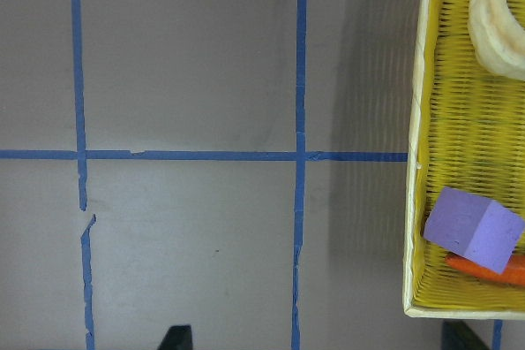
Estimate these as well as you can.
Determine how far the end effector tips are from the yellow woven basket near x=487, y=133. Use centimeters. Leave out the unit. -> 37.0
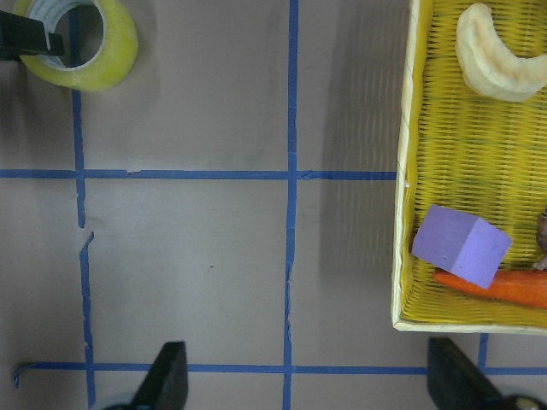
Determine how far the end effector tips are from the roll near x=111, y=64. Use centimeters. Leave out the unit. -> 35.7
